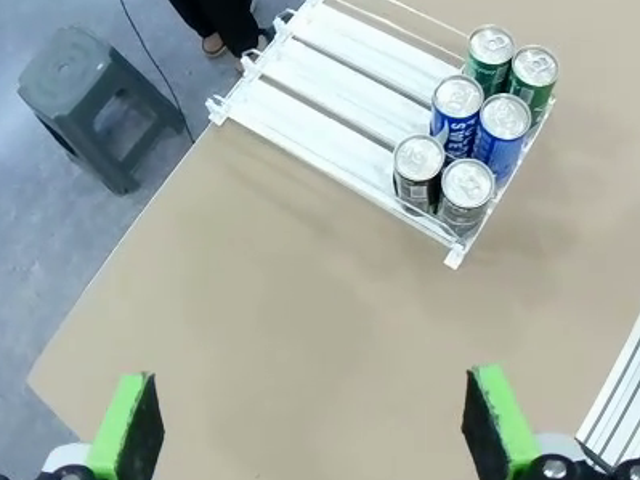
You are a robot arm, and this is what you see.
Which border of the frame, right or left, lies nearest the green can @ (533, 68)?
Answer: right
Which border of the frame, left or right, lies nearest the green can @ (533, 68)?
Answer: right
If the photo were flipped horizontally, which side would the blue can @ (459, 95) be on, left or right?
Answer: left
